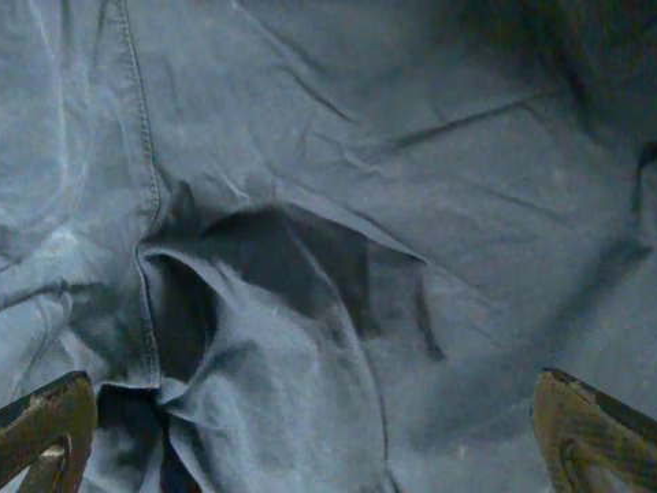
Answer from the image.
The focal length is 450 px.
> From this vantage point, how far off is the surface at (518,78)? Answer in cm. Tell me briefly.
Close to 20.4 centimeters.
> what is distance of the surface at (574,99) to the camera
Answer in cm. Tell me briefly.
Estimated at 20.4 centimeters.
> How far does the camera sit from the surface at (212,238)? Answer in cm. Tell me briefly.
Close to 22.9 centimeters.
